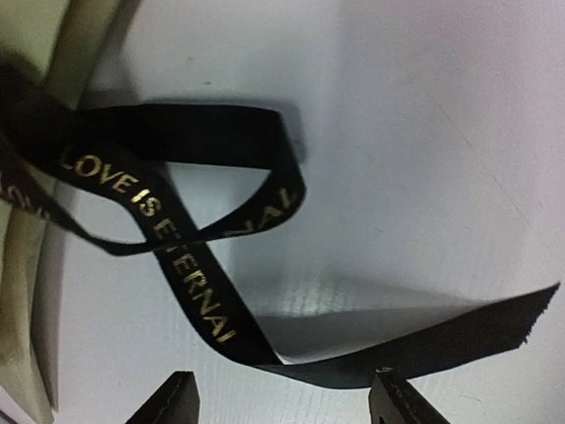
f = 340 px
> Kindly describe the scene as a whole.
A dark ribbon printed with gold capital letters curls and crosses over itself on a whitish surface. A beige or pale olive item with folded edges runs along the left side. Two black gripper tips are visible at the bottom of the frame.
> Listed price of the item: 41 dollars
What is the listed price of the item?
41 dollars
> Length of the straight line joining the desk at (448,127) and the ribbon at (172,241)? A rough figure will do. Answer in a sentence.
The vector from the desk at (448,127) to the ribbon at (172,241) has a length of 12 cm.
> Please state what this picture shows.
The picture shows a black ribbon with gold lettering lying loosely on a pale surface, with two dark gripper fingertips at the lower edge.
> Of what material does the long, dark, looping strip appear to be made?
It appears to be made of fabric, possibly satin.
